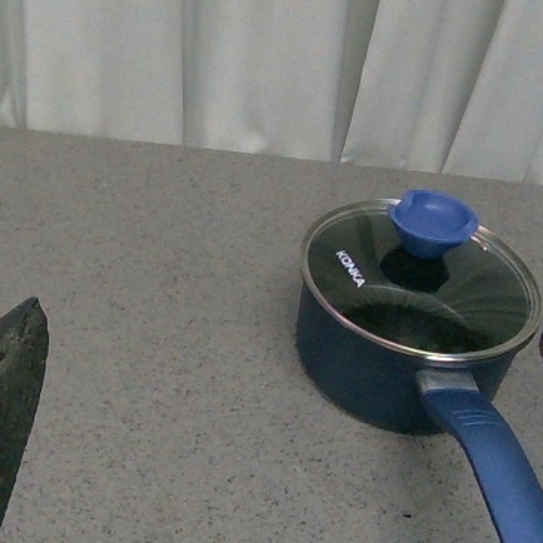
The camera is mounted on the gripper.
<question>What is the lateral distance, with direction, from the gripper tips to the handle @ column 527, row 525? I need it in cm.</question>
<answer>11.5 to the right</answer>
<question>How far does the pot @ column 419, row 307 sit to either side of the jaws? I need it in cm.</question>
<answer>11.1 to the right</answer>
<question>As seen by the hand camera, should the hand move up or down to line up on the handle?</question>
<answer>down</answer>
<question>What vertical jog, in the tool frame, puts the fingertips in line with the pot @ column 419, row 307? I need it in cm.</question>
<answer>18.3 down</answer>
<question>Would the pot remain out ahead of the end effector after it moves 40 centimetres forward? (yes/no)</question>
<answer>No</answer>
